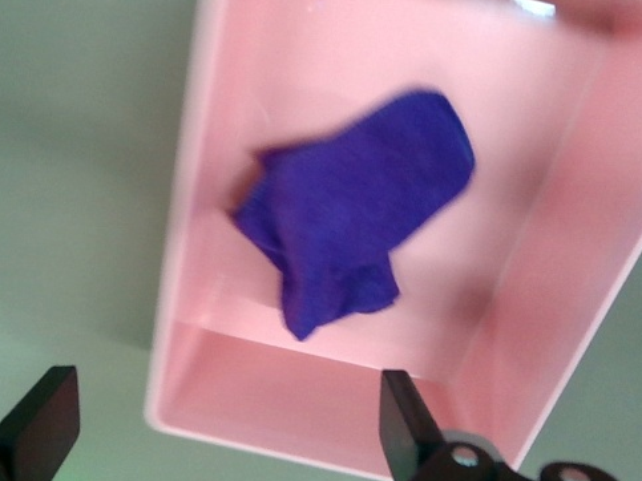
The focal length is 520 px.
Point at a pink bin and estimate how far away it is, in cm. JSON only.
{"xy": [338, 4], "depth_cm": 32.3}
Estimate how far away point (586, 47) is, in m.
0.320
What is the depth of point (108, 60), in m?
0.350
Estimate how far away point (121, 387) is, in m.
0.469
